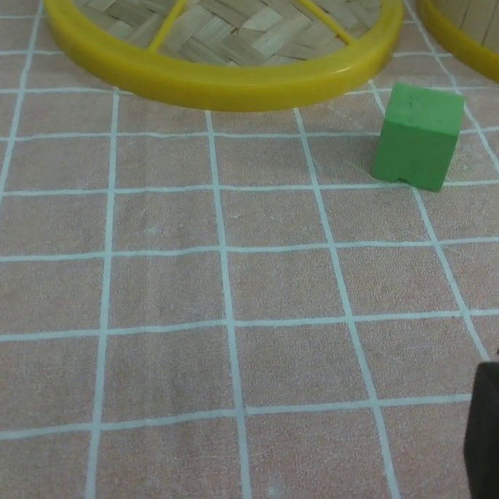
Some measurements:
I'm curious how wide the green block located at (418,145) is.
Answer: 3.5 centimeters wide.
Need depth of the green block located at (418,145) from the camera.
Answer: Its depth is about 30.8 centimeters.
